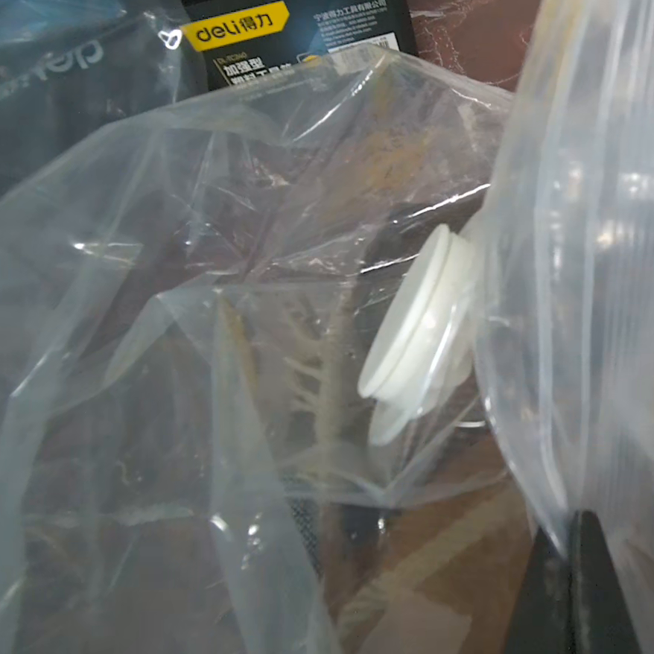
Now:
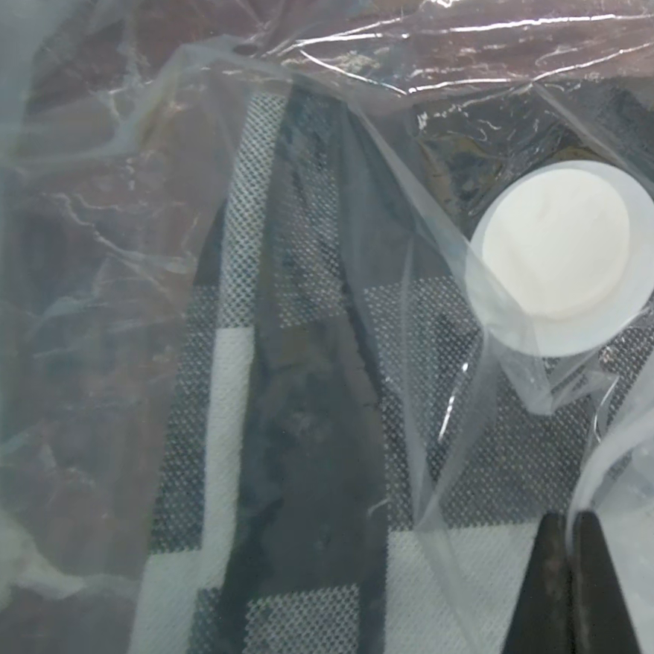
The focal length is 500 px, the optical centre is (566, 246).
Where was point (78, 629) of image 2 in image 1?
out of view
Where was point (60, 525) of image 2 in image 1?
out of view
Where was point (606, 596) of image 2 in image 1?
on the gripper
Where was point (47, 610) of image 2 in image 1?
out of view
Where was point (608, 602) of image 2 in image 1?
on the gripper
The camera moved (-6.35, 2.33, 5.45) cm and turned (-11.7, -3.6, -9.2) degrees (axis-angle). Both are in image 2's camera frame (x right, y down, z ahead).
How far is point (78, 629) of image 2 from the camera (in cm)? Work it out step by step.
In image 1: out of view, so can't triangulate
Depth by eye ≈ 15.6 cm
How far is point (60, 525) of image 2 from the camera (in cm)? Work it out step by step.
In image 1: out of view, so can't triangulate
Depth by eye ≈ 16.5 cm
